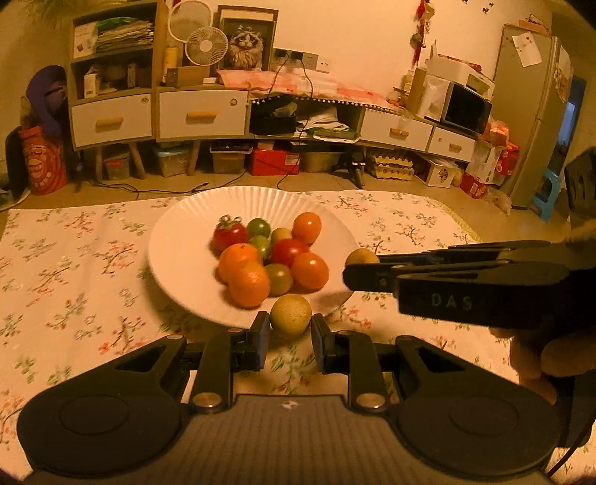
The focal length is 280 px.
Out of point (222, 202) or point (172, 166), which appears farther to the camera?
point (172, 166)

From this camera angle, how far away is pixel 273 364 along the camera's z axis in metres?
0.214

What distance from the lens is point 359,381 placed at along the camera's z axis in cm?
6.8

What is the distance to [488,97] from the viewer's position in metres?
1.203

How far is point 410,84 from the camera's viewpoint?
124.0 centimetres

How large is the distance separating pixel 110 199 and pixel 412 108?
153.0 cm

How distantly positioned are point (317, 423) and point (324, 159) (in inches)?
53.84

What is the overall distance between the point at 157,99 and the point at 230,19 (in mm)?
528

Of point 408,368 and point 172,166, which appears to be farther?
point 172,166

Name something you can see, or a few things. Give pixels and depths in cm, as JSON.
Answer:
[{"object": "tan round fruit", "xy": [291, 315], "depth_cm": 14.8}, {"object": "white plate", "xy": [179, 257], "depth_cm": 25.0}, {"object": "floral cloth", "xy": [75, 269], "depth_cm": 24.5}]

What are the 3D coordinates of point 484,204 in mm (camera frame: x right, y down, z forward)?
(1345, -350, 1548)

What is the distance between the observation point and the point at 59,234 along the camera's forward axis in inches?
10.98

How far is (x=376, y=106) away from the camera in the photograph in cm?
113.7

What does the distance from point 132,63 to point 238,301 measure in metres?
1.221

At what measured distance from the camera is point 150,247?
0.756ft

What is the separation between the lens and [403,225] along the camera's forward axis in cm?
40.8

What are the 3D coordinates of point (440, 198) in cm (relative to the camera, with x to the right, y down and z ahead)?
(87.8, -33.3, 142.4)

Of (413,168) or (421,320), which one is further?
(413,168)
